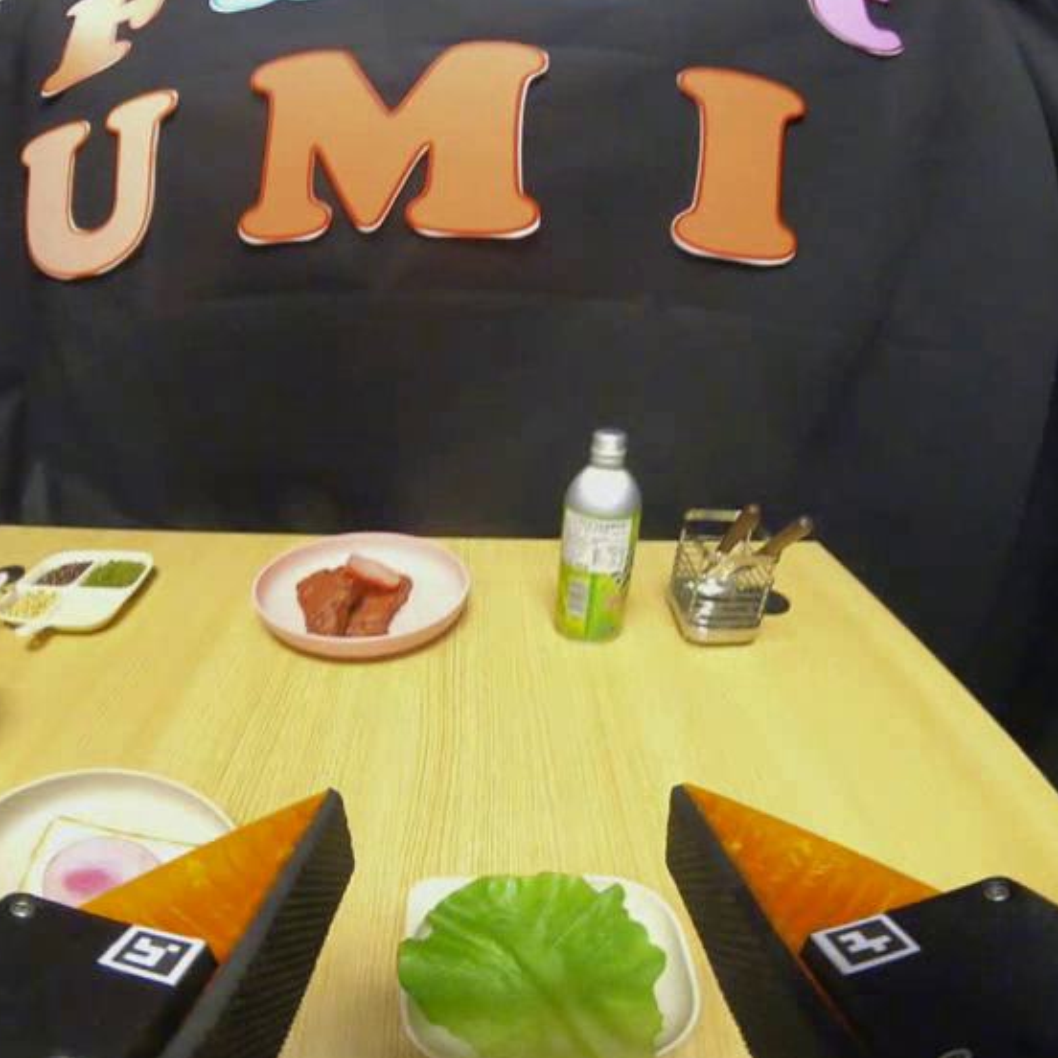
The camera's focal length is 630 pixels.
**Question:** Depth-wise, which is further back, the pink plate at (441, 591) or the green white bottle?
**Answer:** pink plate

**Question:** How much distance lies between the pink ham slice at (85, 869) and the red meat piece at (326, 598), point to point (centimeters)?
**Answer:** 34.3

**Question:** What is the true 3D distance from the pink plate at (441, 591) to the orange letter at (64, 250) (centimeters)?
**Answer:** 83.3

